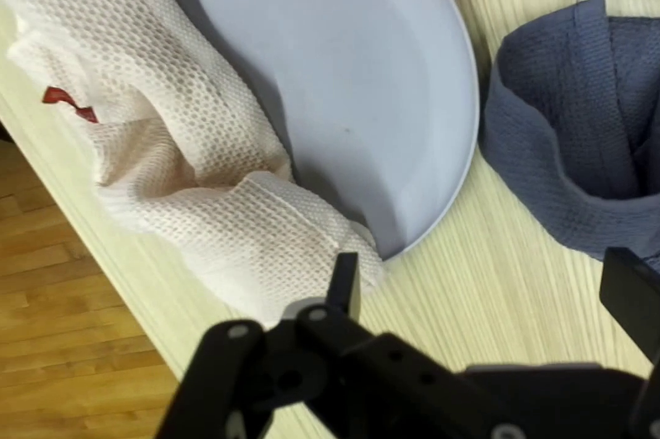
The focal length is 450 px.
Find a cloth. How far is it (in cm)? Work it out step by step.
Location: (160, 94)
Edges: (106, 208), (251, 94)
Span in the image = sqrt((251 - 106)^2 + (208 - 94)^2) = 184 px
Actual span ≈ 11.9 cm
Depth = focal length * actual span / span in the image = 450 * 11.9 / 184 = 29.1 cm
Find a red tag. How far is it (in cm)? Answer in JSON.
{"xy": [55, 96], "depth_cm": 28.8}
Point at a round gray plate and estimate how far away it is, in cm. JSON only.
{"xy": [355, 66], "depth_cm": 30.4}
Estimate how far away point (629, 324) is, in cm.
14.2
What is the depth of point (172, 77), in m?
0.285
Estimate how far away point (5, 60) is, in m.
0.345
